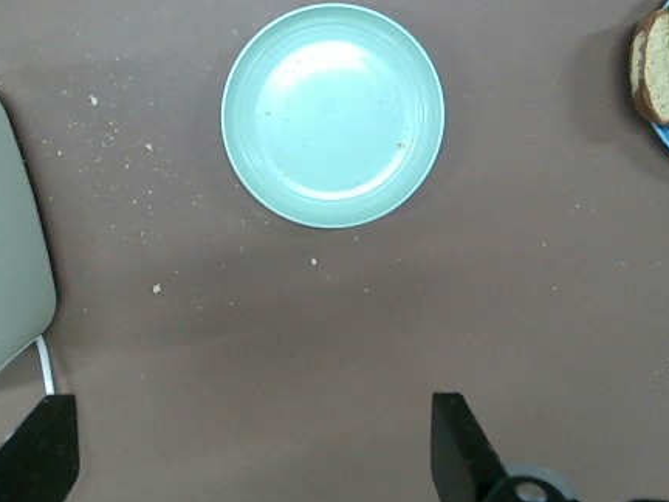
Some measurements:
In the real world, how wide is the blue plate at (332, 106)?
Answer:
19.9cm
